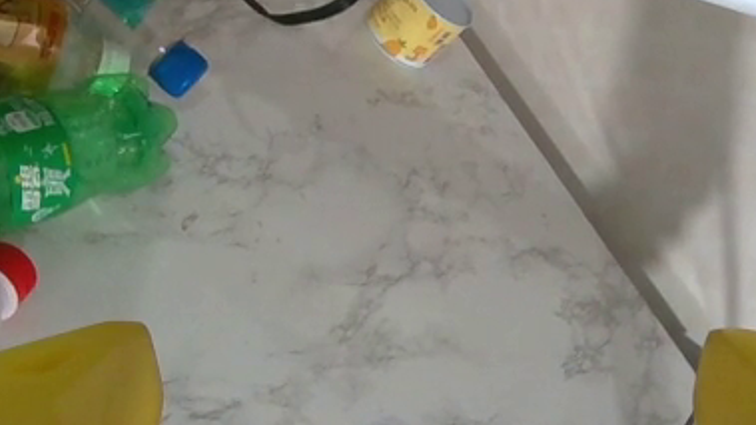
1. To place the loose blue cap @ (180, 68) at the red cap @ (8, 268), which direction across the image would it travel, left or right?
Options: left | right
left
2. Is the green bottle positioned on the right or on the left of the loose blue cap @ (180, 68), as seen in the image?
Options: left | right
left
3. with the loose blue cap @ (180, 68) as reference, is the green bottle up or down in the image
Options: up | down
down
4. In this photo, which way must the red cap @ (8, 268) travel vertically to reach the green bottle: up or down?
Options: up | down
up
